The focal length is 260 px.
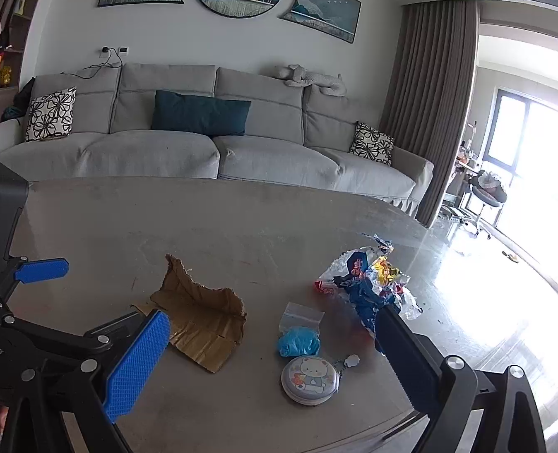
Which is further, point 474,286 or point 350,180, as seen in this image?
point 350,180

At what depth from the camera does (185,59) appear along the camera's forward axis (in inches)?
63.36

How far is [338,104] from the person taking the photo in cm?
199.5

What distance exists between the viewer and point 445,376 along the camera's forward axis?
6.0 centimetres

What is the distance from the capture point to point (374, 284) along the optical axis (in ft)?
0.947

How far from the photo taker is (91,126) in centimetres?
129.5

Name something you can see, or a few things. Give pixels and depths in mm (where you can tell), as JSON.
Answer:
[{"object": "clear plastic bag", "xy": [301, 314]}, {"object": "round cartoon tin", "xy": [310, 380], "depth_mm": 210}, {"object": "crumpled blue glove", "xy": [299, 341], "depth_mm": 245}]

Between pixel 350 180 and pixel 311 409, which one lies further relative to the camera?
pixel 350 180

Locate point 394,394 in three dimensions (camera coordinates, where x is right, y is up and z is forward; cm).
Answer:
(13.1, -18.4, 21.5)

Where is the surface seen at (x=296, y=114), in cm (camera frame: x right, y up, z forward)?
(14.4, 89.9, 190.1)

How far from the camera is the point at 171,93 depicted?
4.541 ft

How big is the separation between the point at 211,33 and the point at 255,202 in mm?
1866

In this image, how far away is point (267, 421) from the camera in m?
0.176

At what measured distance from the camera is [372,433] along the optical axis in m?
0.172

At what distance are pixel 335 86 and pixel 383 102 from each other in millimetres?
807

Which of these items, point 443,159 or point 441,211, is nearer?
point 443,159

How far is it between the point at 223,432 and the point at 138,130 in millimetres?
1621

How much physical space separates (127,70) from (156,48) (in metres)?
0.331
